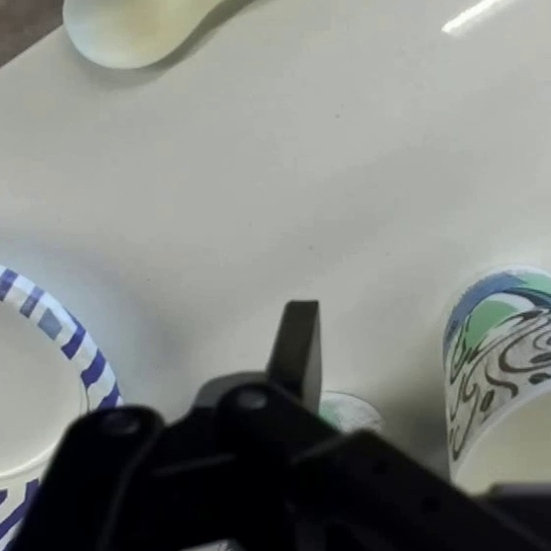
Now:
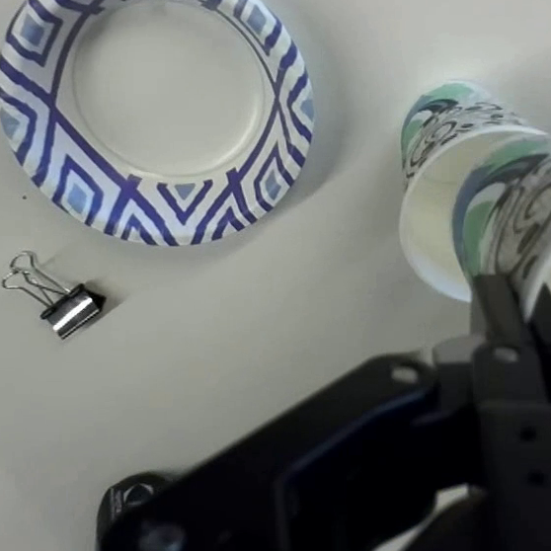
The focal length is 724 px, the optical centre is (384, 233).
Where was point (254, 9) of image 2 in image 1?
[46, 313]
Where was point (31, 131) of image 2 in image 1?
out of view
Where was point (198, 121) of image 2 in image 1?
out of view
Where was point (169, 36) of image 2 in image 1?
out of view
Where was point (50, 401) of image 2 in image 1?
out of view
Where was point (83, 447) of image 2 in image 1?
out of view
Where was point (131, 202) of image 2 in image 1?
out of view
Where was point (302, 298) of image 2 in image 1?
out of view
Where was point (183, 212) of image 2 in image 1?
out of view
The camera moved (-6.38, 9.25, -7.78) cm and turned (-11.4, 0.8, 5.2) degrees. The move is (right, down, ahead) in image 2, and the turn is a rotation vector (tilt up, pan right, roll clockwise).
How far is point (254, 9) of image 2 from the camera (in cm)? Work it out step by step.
Match in image 1: (46, 313)
Lens distortion: small
Without the rotation = (46, 313) rotated by (11.4, -0.8, -5.2) degrees = (38, 200)
Disparity in x = 38 − 254 = -216 px
Pixels from centre = 38 − 384 = -346 px
Depth = (focal length × move right − pixels from centre × move ahead) ÷ disparity = (724 × (-6.38) − (-346) × (-7.78)) ÷ (-216) = (-4619.12 − 2691.88) ÷ (-216) = -7311 ÷ (-216) = 33.8 cm
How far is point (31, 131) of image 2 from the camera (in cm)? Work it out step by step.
Match in image 1: out of view, so can't triangulate
Estimated depth ≈ 35.9 cm
